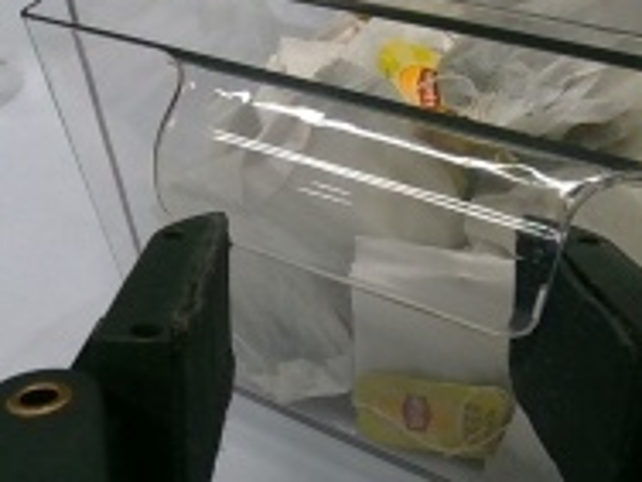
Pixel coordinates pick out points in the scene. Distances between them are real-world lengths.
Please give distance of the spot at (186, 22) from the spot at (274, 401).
9.6 cm
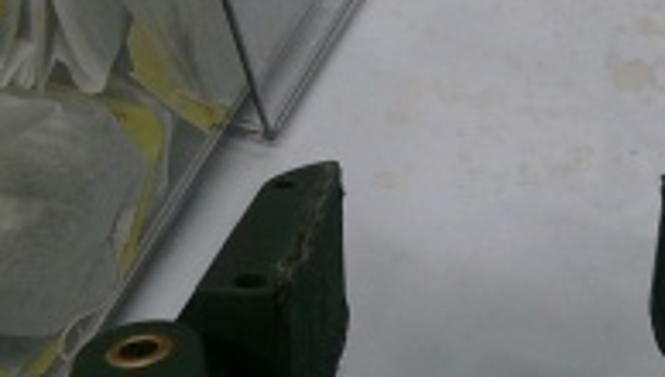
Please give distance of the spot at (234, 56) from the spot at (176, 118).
1.6 cm
